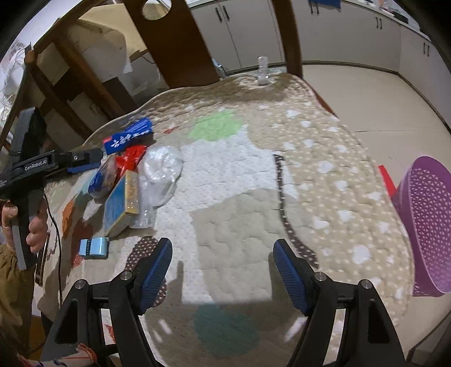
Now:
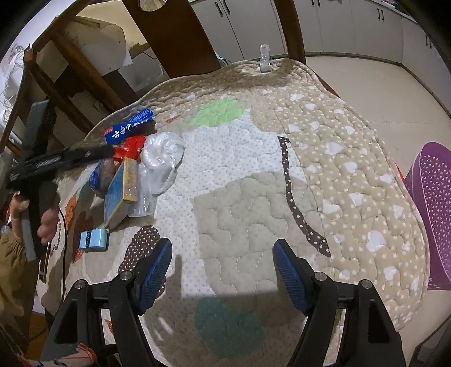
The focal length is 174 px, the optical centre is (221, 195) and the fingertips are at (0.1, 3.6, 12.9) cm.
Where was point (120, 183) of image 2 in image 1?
[122, 195]
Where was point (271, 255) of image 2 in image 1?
[266, 264]
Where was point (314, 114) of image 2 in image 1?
[309, 131]
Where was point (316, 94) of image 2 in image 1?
[311, 111]
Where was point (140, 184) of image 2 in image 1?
[141, 196]
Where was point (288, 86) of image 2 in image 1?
[285, 101]
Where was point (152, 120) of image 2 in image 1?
[152, 130]
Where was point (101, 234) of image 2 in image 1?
[101, 243]
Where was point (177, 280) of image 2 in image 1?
[178, 288]
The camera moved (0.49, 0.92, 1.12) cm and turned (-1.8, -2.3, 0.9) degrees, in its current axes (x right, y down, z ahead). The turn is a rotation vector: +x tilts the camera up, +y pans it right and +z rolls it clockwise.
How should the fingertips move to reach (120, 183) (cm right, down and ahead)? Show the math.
In image 1: (122, 195)
Lens distortion: large, but it mostly cancels out here
Without the rotation = (122, 195) rotated by (1.8, 2.3, -0.9) degrees = (131, 191)
Shift in x = 131 - 120 = 11 px
Pixels from centre = 131 - 221 = -90 px
Depth = (focal length * move right - pixels from centre * move ahead) / shift = (174 * 0.49 - (-90) * 1.12) / 11 = (85.26 - (-100.8)) / 11 = 186.06 / 11 = 16.9 cm
Right of the camera ≈ -11.3 cm
Down from the camera ≈ -1.3 cm
Offset = (right, down, depth) - fingertips = (-11.3, -1.3, 16.9) - (0.1, 3.6, 12.9) = (-11.4, -4.9, 4.0) cm
Between the fingers? no
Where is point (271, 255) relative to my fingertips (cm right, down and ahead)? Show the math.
In image 1: (266, 264)
Lens distortion: small
Without the rotation = (266, 264) rotated by (1.8, 2.3, -0.9) degrees = (274, 258)
Shift in x = 274 - 271 = 3 px, too small to triangulate
Depth by eye ≈ 11.9 cm
Right of the camera ≈ 3.7 cm
Down from the camera ≈ 4.4 cm
Offset = (right, down, depth) - fingertips = (3.7, 4.4, 11.9) - (0.1, 3.6, 12.9) = (3.6, 0.8, -1.0) cm
Between the fingers? maybe
